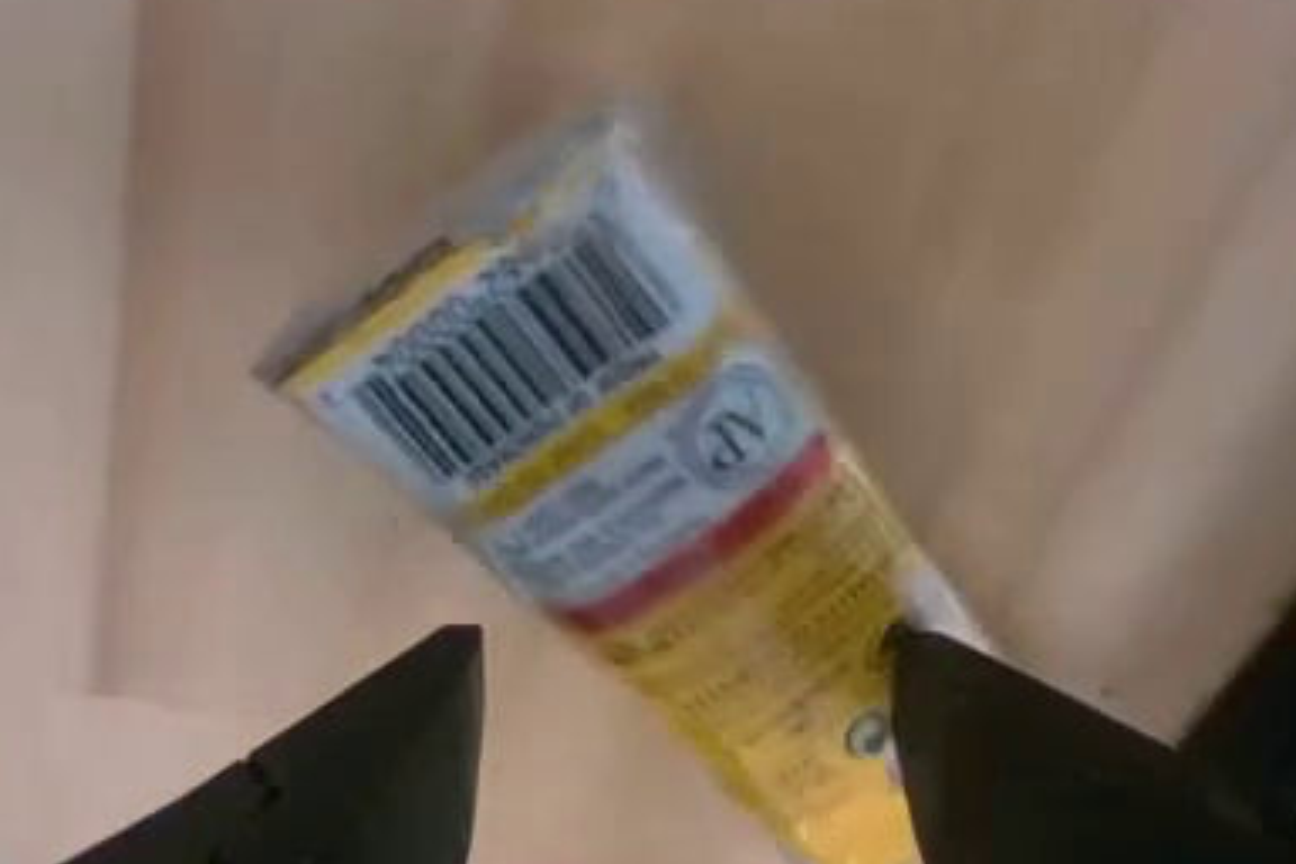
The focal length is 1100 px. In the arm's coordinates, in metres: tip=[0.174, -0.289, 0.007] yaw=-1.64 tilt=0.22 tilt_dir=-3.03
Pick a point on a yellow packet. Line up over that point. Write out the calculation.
Yellow packet: pixel (622, 494)
Where the gripper would land: (713, 670)
Error right in the picture ≈ -0.010 m
Error up in the picture ≈ 0.023 m
Picture right, in the arm's axes = (cos(yaw), sin(yaw)) = (cos(-1.64), sin(-1.64)) = (-0.069, -0.998)
Picture up, in the arm's axes = (-sin(yaw), cos(yaw)) = (0.998, -0.069)
Move = error right × picture right + error up × picture up = -0.010 × (-0.069, -0.998) + 0.023 × (0.998, -0.069) = (0.024, 0.008) m
New position = tip + move = (0.174, -0.289) + (0.024, 0.008) = (0.198, -0.281) m
Length of the move = √(0.024² + 0.008²) = 0.025 m
Lined up already (within 0.02 m)? 0.025 ≥ 0.02, so no
